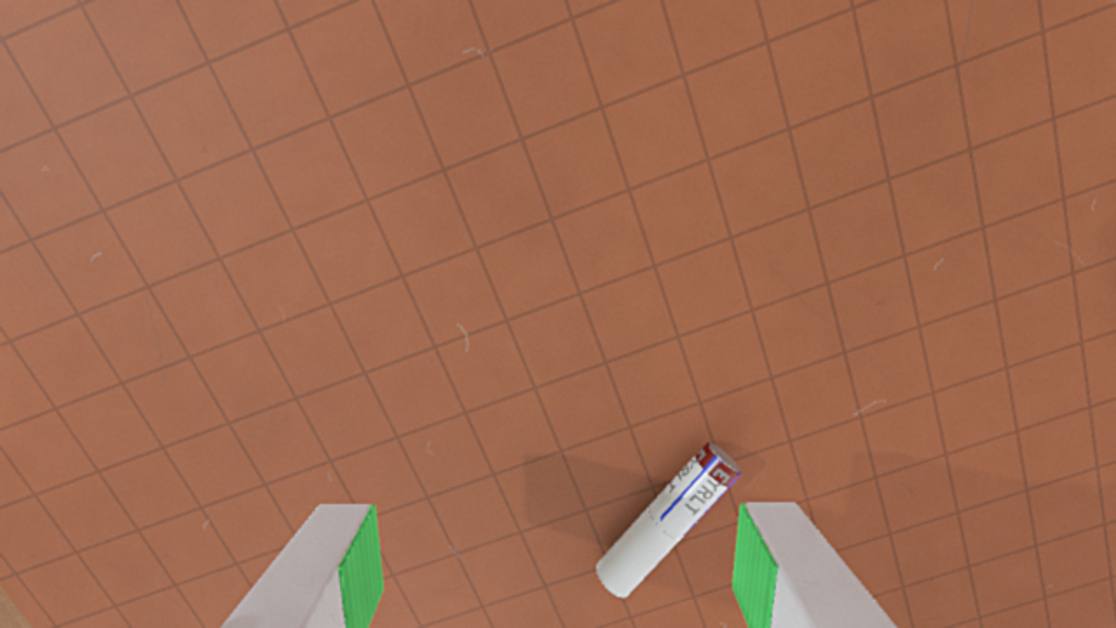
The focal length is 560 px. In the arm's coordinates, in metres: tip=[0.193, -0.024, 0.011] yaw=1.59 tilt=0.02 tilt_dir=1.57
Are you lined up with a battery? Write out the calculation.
Battery: at (666, 518)
Going straight down, the gripper lands at: (555, 448)
Gap right in the picture ≈ 0.027 m
Gap up in the picture ≈ -0.015 m
Picture right, in the arm's axes = (cos(yaw), sin(yaw)) = (cos(1.59), sin(1.59)) = (-0.019, 1.000)
Picture up, in the arm's axes = (-sin(yaw), cos(yaw)) = (-1.000, -0.019)
Move = gap right × picture right + gap up × picture up = 0.027 × (-0.019, 1.000) + (-0.015) × (-1.000, -0.019) = (0.014, 0.027) m
Target = tip + move = (0.193, -0.024) + (0.014, 0.027) = (0.207, 0.003) m
Length of the move = √(0.014² + 0.027²) = 0.030 m
Lined up (within 0.02 m)? 0.030 ≥ 0.02, so no
